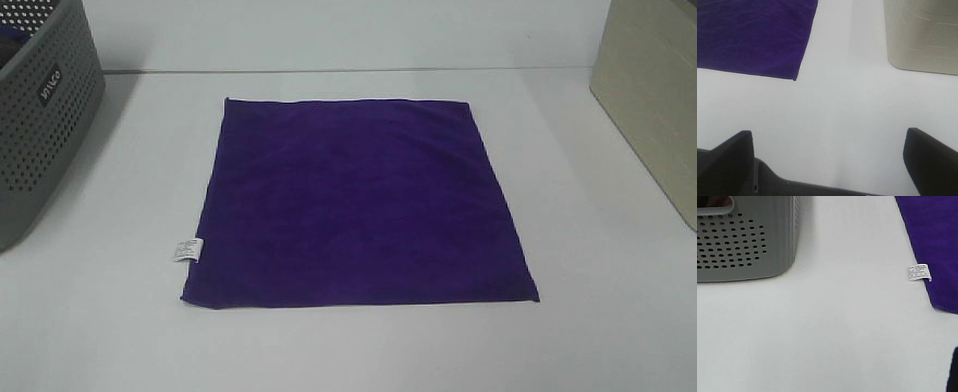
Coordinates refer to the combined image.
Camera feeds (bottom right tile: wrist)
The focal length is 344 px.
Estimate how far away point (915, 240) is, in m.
0.512
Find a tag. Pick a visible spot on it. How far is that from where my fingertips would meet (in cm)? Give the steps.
Where the fingertips would meet: at (810, 372), depth ≈ 12.1 cm
Tag: at (918, 273), depth ≈ 46.8 cm
Forward = object depth - fingertip depth = 46.8 - 12.1 = 34.7 cm
Right of the fingertips ≈ 14.5 cm
Down from the fingertips ≈ -4.4 cm
Total distance = √(forward² + right² + down²) = √(34.7² + 14.5² + (-4.4)²) = 37.9 cm
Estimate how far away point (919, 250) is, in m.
0.498
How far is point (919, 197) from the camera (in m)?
0.577
